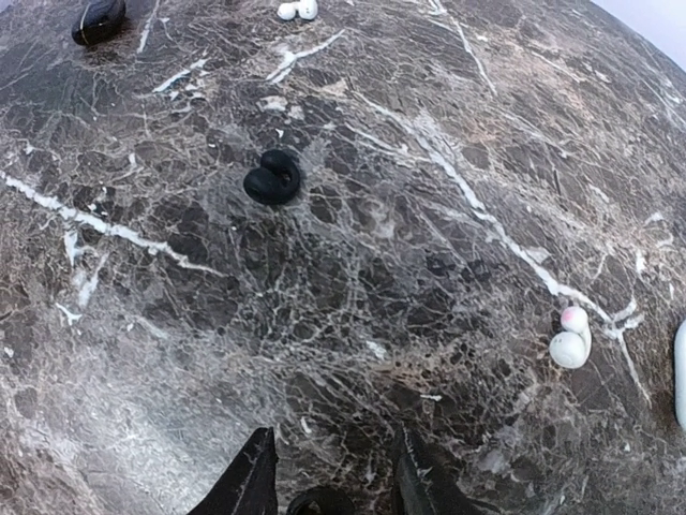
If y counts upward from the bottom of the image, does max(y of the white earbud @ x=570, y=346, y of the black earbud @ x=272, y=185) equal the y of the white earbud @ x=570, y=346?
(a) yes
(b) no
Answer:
(b) no
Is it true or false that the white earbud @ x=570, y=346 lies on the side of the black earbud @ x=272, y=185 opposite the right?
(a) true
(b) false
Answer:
(b) false
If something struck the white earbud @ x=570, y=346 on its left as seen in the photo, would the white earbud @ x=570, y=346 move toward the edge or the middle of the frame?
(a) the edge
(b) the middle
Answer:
(a) the edge
